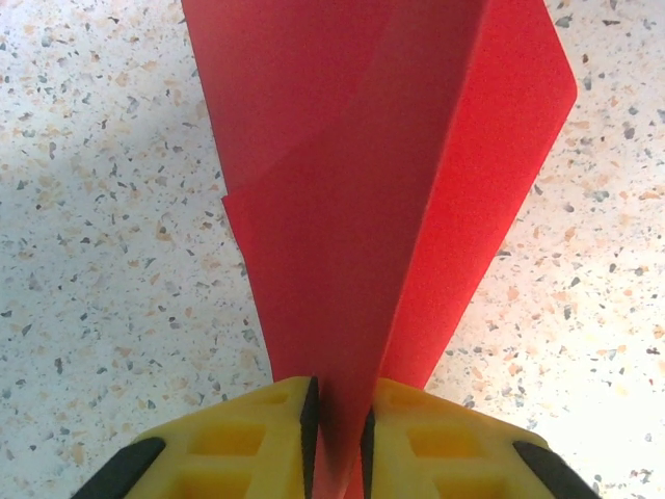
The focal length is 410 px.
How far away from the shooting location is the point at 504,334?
0.104 metres

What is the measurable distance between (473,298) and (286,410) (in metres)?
0.058

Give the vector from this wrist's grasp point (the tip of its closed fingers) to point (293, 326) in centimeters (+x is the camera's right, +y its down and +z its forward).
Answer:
(-1.1, -1.4, 1.2)

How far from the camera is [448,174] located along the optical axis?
107 millimetres

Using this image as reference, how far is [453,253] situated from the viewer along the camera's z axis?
4.15 inches

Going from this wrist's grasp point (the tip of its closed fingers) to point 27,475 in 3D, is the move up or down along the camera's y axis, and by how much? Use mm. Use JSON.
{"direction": "down", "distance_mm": 28}

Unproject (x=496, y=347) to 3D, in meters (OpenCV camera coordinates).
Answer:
(0.042, 0.025, 0.104)

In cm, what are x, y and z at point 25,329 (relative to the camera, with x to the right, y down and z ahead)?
(-8.8, 2.3, 11.4)

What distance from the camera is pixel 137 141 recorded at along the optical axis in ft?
0.381

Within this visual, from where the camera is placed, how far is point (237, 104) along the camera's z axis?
0.114 m

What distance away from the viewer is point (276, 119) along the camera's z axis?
11.2 cm

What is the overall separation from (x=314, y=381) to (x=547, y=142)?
8.5 centimetres

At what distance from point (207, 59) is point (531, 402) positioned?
12.8cm

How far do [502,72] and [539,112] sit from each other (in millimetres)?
15

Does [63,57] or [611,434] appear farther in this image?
[63,57]

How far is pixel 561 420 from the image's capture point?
0.101m

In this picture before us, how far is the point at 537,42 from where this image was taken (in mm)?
108

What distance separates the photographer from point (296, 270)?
4.18 inches

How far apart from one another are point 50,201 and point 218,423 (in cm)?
9.0

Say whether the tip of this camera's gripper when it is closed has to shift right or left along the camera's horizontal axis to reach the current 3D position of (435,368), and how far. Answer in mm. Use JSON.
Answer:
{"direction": "right", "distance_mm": 25}

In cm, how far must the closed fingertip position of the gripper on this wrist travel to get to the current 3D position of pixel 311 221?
4.4

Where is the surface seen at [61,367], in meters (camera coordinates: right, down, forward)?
(-0.076, 0.033, 0.112)

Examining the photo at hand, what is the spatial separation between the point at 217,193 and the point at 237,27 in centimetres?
4.9
